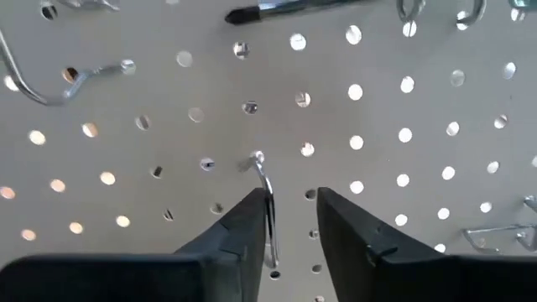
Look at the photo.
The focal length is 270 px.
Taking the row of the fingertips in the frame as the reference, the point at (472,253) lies below it.
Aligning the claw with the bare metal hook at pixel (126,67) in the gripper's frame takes 8 centimetres to the left and 5 centimetres up.
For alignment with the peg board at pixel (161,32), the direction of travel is left.
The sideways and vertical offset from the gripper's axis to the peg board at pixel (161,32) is 6 centimetres to the left and 6 centimetres up.
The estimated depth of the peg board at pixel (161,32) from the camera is 12 centimetres.
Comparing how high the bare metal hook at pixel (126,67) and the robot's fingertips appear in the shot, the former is higher.
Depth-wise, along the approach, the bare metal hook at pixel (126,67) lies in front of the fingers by 3 centimetres.
